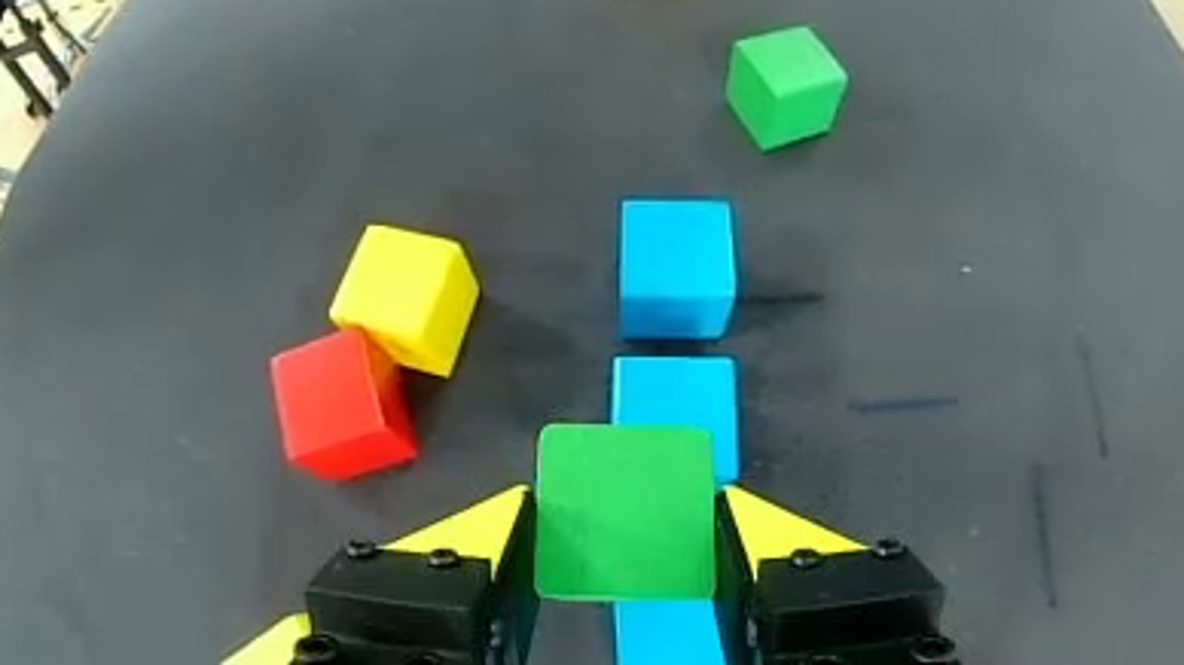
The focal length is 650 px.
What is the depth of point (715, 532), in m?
0.100
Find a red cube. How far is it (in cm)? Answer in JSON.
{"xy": [340, 398], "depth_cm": 15.0}
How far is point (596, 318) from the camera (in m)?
0.197
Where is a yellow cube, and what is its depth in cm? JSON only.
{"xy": [407, 291], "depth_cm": 16.5}
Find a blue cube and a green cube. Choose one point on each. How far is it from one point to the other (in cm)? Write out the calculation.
Blue cube: at (678, 251), depth ≈ 17.4 cm
Green cube: at (624, 495), depth ≈ 10.3 cm
Offset across the image ≈ 4.4 cm
Depth offset = 17.4 - 10.3 = 7.1 cm
Distance = √(offset across the image² + depth offset²) = √(4.4² + 7.1²) = 8.4 cm
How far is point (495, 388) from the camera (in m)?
0.184
